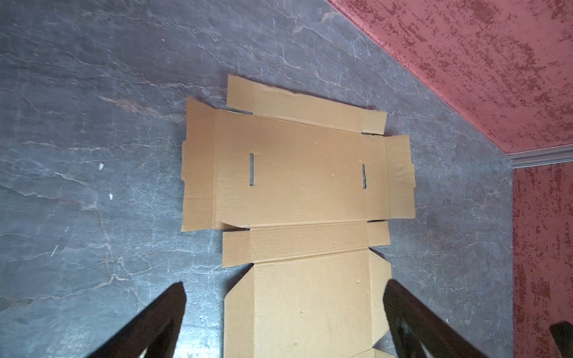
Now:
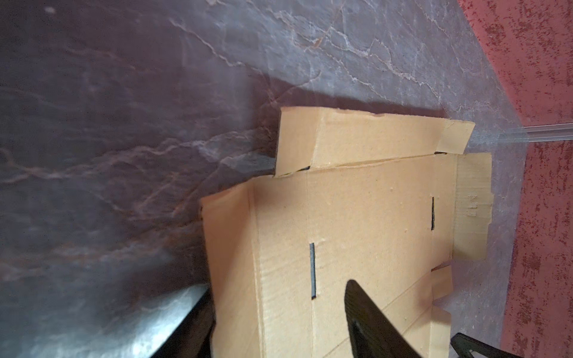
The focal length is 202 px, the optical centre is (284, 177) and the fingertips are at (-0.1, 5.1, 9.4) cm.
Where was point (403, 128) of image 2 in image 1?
[323, 106]
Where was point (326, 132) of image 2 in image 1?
[260, 96]
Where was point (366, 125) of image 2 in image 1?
[288, 98]
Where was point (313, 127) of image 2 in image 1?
[251, 91]
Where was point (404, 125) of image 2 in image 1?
[323, 104]
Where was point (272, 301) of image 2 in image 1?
[224, 171]
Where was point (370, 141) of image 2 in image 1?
[293, 108]
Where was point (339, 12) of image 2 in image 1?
[280, 48]
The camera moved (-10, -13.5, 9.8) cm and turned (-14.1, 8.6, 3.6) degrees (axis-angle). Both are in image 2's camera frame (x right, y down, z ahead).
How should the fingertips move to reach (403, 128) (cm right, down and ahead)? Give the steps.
Match in image 1: (323, 106)
Lens distortion: small
With the camera's turn undone = (323, 106) rotated by (14.1, -8.6, -3.6) degrees = (288, 44)
Shift in x = 288 - 403 = -115 px
Pixels from centre = 288 - 284 = 4 px
Depth = (focal length * move right - pixels from centre * move ahead) / shift = (202 * (-10) - 4 * 9.8) / (-115) = (-2020 - 39.2) / (-115) = -2059.2 / (-115) = 17.9 cm
Right of the camera: about 10.6 cm
Down from the camera: about -4.1 cm
Offset = (right, down, depth) - fingertips = (10.6, -4.1, 17.9) - (-0.1, 5.1, 9.4) = (10.7, -9.2, 8.5) cm
Between the fingers? no
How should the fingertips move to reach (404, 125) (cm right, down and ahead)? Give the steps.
Match in image 1: (323, 104)
Lens distortion: small
With the camera's turn undone = (323, 104) rotated by (14.1, -8.6, -3.6) degrees = (288, 41)
Shift in x = 288 - 404 = -116 px
Pixels from centre = 288 - 284 = 4 px
Depth = (focal length * move right - pixels from centre * move ahead) / shift = (202 * (-10) - 4 * 9.8) / (-116) = (-2020 - 39.2) / (-116) = -2059.2 / (-116) = 17.8 cm
Right of the camera: about 10.6 cm
Down from the camera: about -4.3 cm
Offset = (right, down, depth) - fingertips = (10.6, -4.3, 17.8) - (-0.1, 5.1, 9.4) = (10.7, -9.4, 8.4) cm
Between the fingers? no
